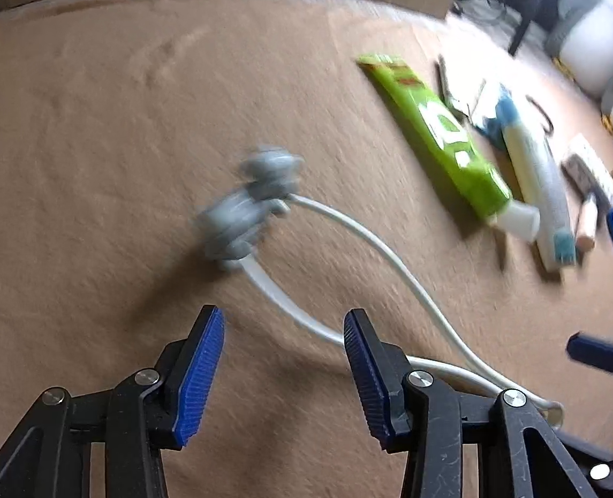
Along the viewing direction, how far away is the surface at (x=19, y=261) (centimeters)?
Close to 11.9 cm.
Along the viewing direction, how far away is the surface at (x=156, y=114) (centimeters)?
Close to 16.9 cm.
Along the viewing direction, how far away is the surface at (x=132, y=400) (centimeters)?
Close to 6.9 cm.
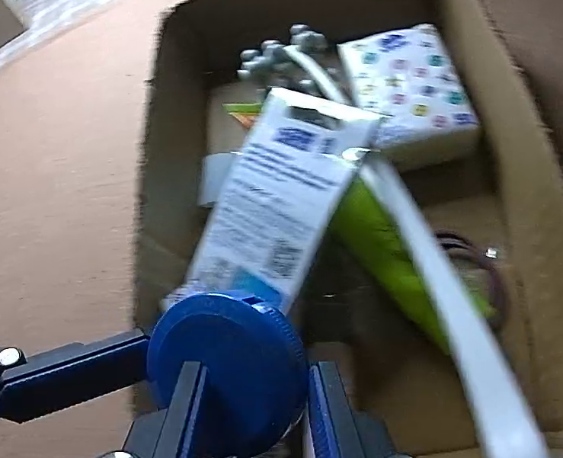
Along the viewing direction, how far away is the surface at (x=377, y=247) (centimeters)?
Close to 19.0 cm.
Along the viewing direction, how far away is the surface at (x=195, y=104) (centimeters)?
Close to 27.5 cm.
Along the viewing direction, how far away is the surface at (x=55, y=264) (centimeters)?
Close to 29.0 cm.
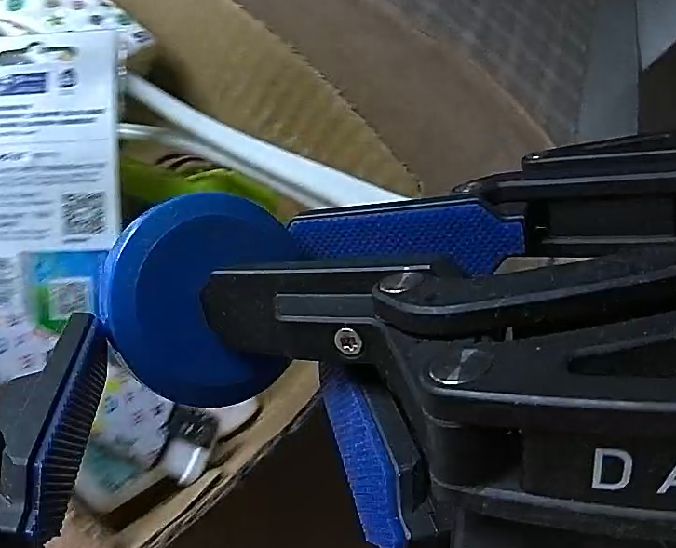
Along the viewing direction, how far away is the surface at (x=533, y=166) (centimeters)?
Close to 13.3 cm.
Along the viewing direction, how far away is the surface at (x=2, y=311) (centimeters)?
Close to 14.4 cm.
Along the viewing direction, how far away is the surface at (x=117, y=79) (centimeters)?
Close to 16.8 cm.
